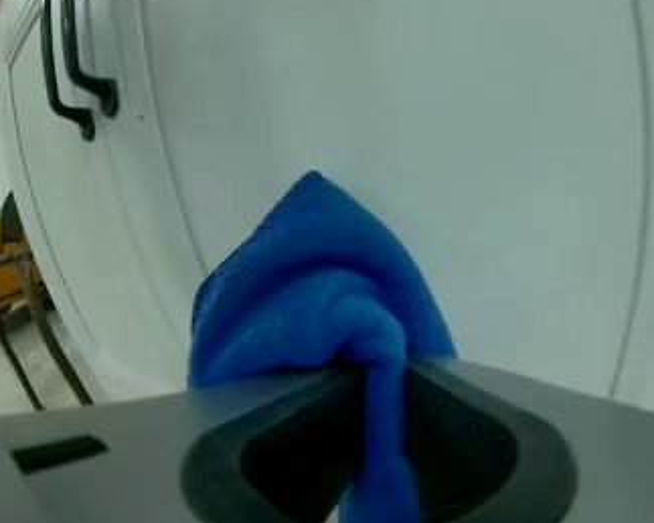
Say whether the point at 399,365 is located less than 4.6 centimetres from the camera that shot this. (yes/no)
no

Work out how far the cloth seen at 316,303 is from the camera's viewpoint. [centimeters] A rough figure will do. Write numbers in words.
eight centimetres

Checking: how far is the point at 241,189 from my camera right now? [centimeters] A rough figure will do. Write numbers in words.
thirteen centimetres

